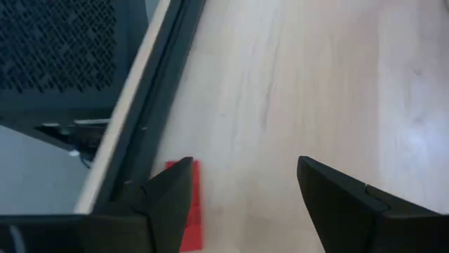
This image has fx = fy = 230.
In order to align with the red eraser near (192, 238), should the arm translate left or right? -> Left
